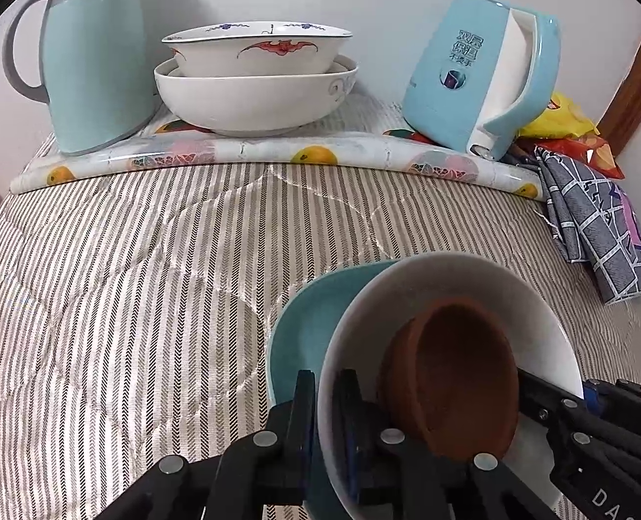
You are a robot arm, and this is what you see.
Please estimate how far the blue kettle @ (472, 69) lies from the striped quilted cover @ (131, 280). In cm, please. About 35.7 centimeters
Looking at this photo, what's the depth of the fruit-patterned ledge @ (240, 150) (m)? About 0.235 meters
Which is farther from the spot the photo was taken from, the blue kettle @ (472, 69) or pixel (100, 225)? The blue kettle @ (472, 69)
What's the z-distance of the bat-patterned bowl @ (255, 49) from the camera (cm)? About 18.4 centimeters
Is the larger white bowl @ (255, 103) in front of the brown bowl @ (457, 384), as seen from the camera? No
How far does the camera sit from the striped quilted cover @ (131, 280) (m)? About 0.173 meters
